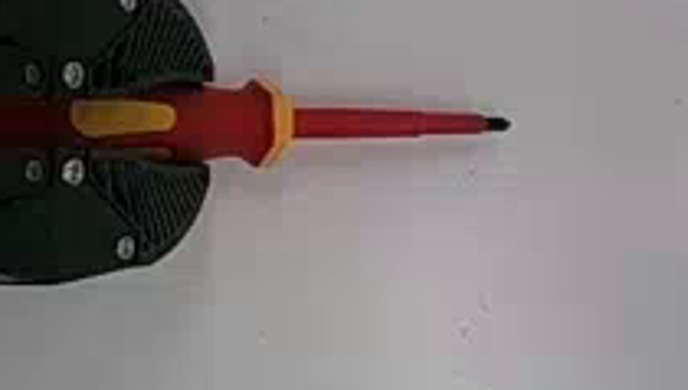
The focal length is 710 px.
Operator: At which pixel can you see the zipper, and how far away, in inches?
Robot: zipper not found
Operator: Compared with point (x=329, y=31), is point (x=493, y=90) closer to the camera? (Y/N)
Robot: N
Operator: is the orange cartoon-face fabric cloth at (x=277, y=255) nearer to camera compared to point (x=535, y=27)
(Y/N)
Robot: no orange cartoon-face fabric cloth in this image
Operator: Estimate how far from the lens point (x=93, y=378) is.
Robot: 8.3 in
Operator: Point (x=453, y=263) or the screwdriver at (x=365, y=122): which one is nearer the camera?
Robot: the screwdriver at (x=365, y=122)
